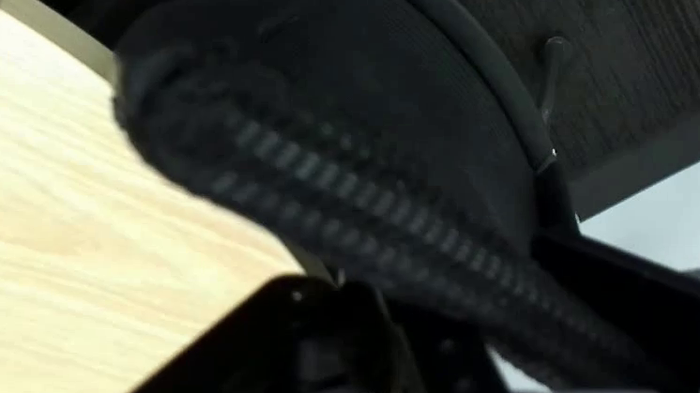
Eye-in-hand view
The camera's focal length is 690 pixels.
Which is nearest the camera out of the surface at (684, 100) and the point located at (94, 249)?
point located at (94, 249)
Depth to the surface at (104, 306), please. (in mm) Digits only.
368
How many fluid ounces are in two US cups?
16 fluid ounces
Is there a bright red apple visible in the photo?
No, there isn't.
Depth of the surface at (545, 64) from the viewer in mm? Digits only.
1080
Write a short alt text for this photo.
A blurry close-up of a dark, ridged strip and black fabric-like material beside a pale wood-grain surface.
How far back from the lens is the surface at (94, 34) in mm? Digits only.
331
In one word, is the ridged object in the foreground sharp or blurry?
Blurry
